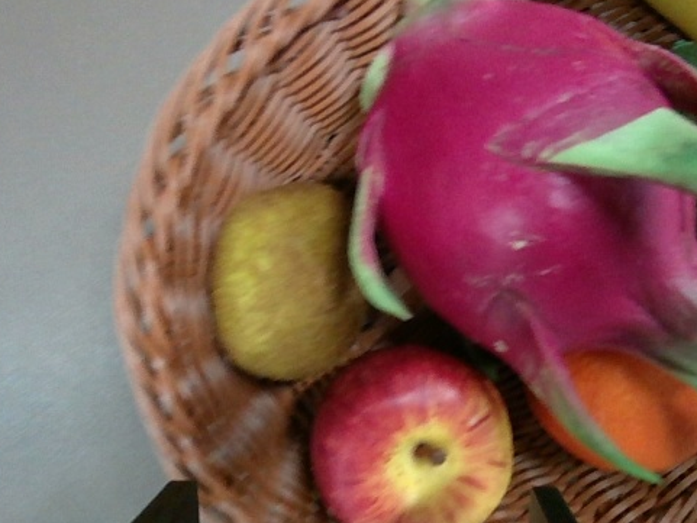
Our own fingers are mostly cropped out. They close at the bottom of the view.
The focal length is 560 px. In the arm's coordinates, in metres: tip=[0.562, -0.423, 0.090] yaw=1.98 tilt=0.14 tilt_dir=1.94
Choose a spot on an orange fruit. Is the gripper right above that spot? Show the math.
Orange fruit: pixel (628, 409)
Spot straight below the gripper: (360, 493)
Offset right in the picture ≈ 0.092 m
Offset up in the picture ≈ 0.022 m
Picture right, in the arm's axes = (cos(yaw), sin(yaw)) = (cos(1.98), sin(1.98)) = (-0.398, 0.917)
Picture up, in the arm's axes = (-sin(yaw), cos(yaw)) = (-0.917, -0.398)
Move = offset right * picture right + offset up * picture up = 0.092 * (-0.398, 0.917) + 0.022 * (-0.917, -0.398) = (-0.057, 0.076) m
Target = tip + move = (0.562, -0.423) + (-0.057, 0.076) = (0.505, -0.347) m
Distance to move = sqrt((-0.057)^2 + 0.076^2) = 0.095 m
Lined up (within 0.02 m)? 0.095 >= 0.02, so no
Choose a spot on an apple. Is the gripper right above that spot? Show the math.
Apple: pixel (413, 446)
Spot straight below the gripper: (360, 493)
Offset right in the picture ≈ 0.018 m
Offset up in the picture ≈ 0.013 m
Picture right, in the arm's axes = (cos(yaw), sin(yaw)) = (cos(1.98), sin(1.98)) = (-0.398, 0.917)
Picture up, in the arm's axes = (-sin(yaw), cos(yaw)) = (-0.917, -0.398)
Move = offset right * picture right + offset up * picture up = 0.018 * (-0.398, 0.917) + 0.013 * (-0.917, -0.398) = (-0.019, 0.011) m
Target = tip + move = (0.562, -0.423) + (-0.019, 0.011) = (0.543, -0.412) m
Distance to move = sqrt((-0.019)^2 + 0.011^2) = 0.022 m
Lined up (within 0.02 m)? 0.022 >= 0.02, so no
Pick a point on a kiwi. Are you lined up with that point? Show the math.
Kiwi: pixel (280, 284)
Spot straight below the gripper: (360, 493)
Offset right in the picture ≈ -0.023 m
Offset up in the picture ≈ 0.068 m
Picture right, in the arm's axes = (cos(yaw), sin(yaw)) = (cos(1.98), sin(1.98)) = (-0.398, 0.917)
Picture up, in the arm's axes = (-sin(yaw), cos(yaw)) = (-0.917, -0.398)
Move = offset right * picture right + offset up * picture up = -0.023 * (-0.398, 0.917) + 0.068 * (-0.917, -0.398) = (-0.053, -0.048) m
Target = tip + move = (0.562, -0.423) + (-0.053, -0.048) = (0.509, -0.471) m
Distance to move = sqrt((-0.053)^2 + (-0.048)^2) = 0.072 m
Lined up (within 0.02 m)? 0.072 >= 0.02, so no
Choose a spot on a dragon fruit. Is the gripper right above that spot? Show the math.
Dragon fruit: pixel (541, 229)
Spot straight below the gripper: (360, 493)
Offset right in the picture ≈ 0.046 m
Offset up in the picture ≈ 0.083 m
Picture right, in the arm's axes = (cos(yaw), sin(yaw)) = (cos(1.98), sin(1.98)) = (-0.398, 0.917)
Picture up, in the arm's axes = (-sin(yaw), cos(yaw)) = (-0.917, -0.398)
Move = offset right * picture right + offset up * picture up = 0.046 * (-0.398, 0.917) + 0.083 * (-0.917, -0.398) = (-0.094, 0.009) m
Target = tip + move = (0.562, -0.423) + (-0.094, 0.009) = (0.468, -0.414) m
Distance to move = sqrt((-0.094)^2 + 0.009^2) = 0.094 m
Lined up (within 0.02 m)? 0.094 >= 0.02, so no
